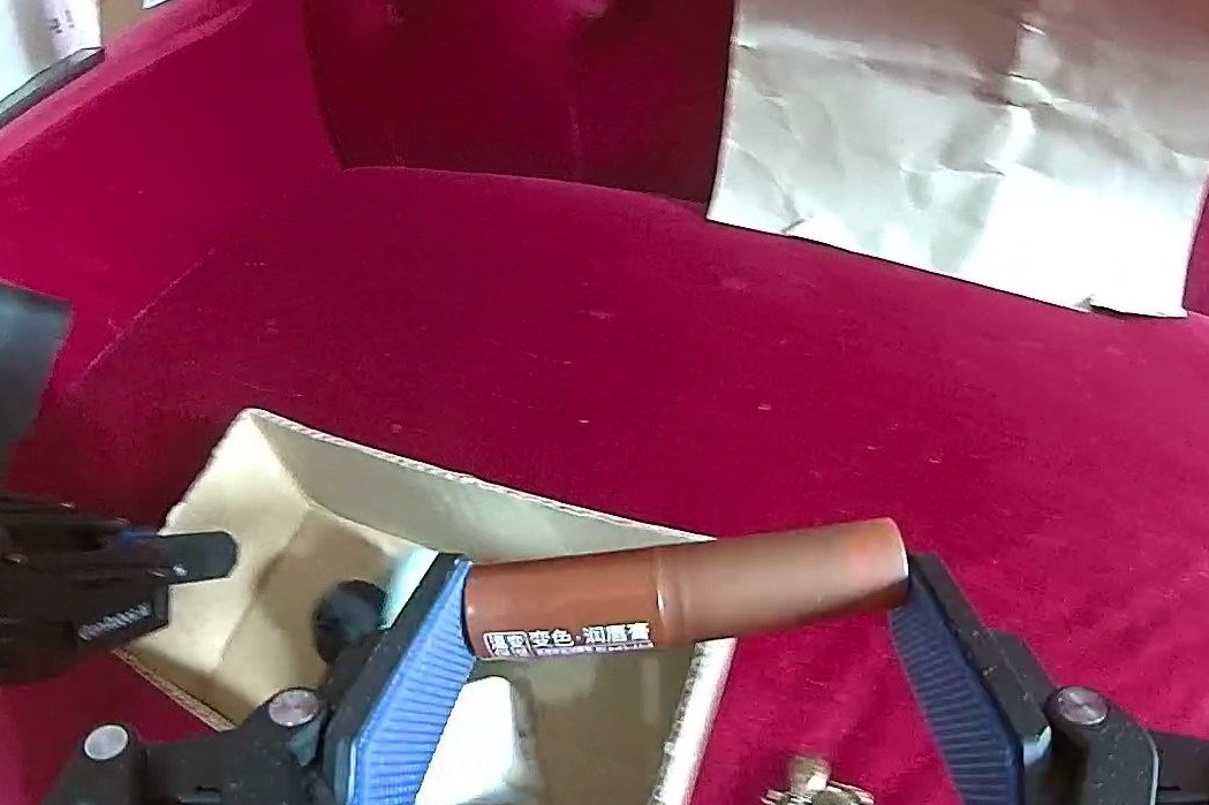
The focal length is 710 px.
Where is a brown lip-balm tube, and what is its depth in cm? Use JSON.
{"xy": [705, 589], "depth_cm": 10.8}
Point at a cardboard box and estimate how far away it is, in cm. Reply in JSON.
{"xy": [315, 511], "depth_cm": 29.8}
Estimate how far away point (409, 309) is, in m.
0.404
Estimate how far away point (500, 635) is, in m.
0.104
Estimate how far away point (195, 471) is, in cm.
31.8
